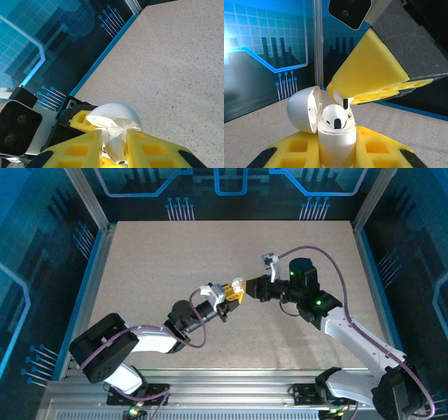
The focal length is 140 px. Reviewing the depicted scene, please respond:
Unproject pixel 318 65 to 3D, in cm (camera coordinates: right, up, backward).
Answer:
(-10.3, 10.8, -82.9)

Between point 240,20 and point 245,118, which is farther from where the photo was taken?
point 245,118

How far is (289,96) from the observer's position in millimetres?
711

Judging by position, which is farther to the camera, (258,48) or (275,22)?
(275,22)

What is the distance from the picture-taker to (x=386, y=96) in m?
0.12

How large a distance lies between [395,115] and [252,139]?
508 mm

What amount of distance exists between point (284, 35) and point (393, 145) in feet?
2.23

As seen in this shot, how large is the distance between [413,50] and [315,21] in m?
0.78

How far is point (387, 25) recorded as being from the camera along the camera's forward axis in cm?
7.5

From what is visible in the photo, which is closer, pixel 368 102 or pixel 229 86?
pixel 368 102

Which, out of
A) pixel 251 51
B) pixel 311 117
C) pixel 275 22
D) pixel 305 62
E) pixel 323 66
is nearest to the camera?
pixel 311 117

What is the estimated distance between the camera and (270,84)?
61.5cm

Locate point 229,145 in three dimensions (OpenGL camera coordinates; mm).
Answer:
(-302, -175, -382)

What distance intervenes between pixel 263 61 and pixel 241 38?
11.4cm

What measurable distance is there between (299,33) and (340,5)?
623 millimetres

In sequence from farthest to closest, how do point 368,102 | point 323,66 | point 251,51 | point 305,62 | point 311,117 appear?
point 323,66, point 305,62, point 251,51, point 368,102, point 311,117

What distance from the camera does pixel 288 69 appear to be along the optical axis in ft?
2.25

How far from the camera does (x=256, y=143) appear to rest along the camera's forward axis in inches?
15.42

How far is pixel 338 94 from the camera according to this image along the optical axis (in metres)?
0.08

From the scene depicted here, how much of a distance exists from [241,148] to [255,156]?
6.0cm

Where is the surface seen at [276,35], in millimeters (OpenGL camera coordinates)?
(-264, 217, -603)

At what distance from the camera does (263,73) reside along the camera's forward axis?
0.58 meters

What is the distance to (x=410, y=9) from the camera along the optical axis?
82 mm
